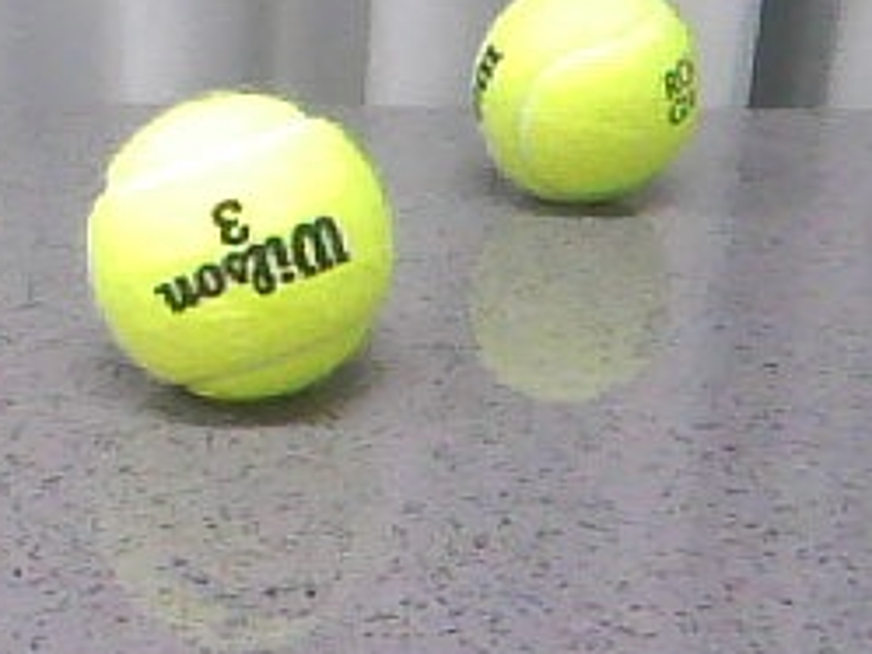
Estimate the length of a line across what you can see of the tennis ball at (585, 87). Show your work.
Real span ~ 6.1 cm
Edges: (474, 87), (695, 87)
Apparent span = 695 - 474 = 221 px
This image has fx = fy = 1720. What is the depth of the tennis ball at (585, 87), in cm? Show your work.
Distance = focal length * real span / apparent span = 1720 * 6.1 / 221 = 47.5 cm
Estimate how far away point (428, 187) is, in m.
0.532
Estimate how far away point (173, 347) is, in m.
0.356
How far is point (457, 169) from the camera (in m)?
0.553
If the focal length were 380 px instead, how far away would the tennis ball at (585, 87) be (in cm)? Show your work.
Distance = focal length * real span / apparent span = 380 * 6.1 / 221 = 10.5 cm
